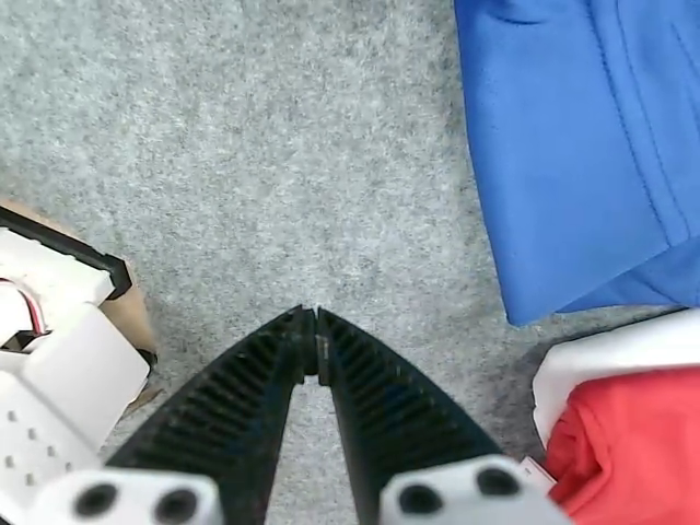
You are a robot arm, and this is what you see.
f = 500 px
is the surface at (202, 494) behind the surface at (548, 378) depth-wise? nope
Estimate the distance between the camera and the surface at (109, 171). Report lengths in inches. 7.7 inches
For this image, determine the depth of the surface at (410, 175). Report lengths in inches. 7.2 inches
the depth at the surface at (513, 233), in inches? 6.9 inches
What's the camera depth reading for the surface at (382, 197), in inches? 7.4 inches
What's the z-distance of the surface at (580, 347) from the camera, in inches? 7.8 inches
